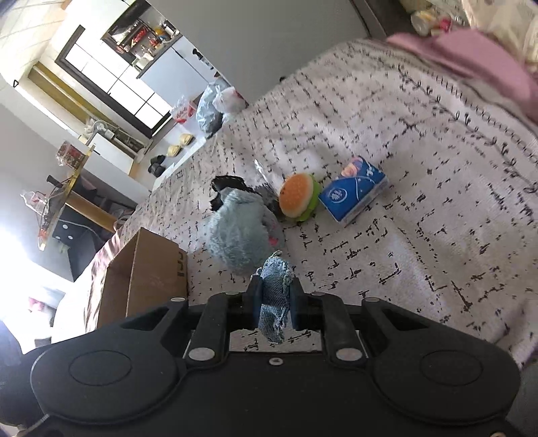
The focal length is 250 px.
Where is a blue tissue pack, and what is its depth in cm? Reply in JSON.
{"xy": [348, 195], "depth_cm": 24.5}
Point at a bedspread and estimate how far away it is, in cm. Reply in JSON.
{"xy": [445, 246], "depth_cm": 18.2}
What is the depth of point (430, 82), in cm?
25.2
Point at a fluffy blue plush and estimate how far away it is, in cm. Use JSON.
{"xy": [245, 232], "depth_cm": 24.3}
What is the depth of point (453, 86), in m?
0.226
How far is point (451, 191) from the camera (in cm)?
19.3
